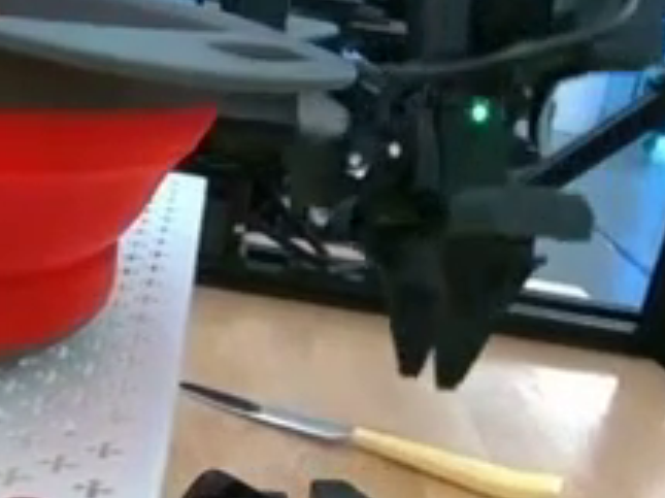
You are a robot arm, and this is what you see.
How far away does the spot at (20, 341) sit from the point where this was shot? It's roughly 21 cm from the lens.
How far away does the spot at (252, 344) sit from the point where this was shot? It's roughly 67 cm from the lens.
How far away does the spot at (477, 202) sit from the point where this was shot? It's roughly 46 cm from the lens.
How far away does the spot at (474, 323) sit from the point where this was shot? It's roughly 50 cm from the lens.
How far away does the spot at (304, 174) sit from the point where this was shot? It's roughly 50 cm from the lens.
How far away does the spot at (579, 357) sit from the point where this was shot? It's roughly 78 cm from the lens.
